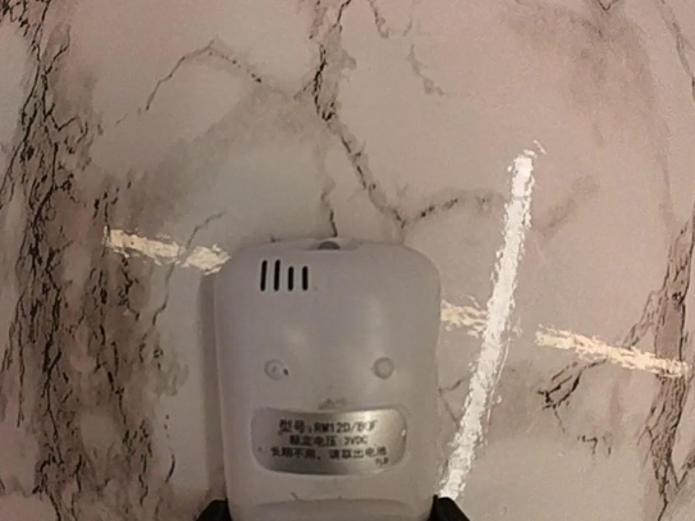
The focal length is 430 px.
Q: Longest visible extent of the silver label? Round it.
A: 3 cm
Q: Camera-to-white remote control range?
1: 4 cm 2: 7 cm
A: 2: 7 cm
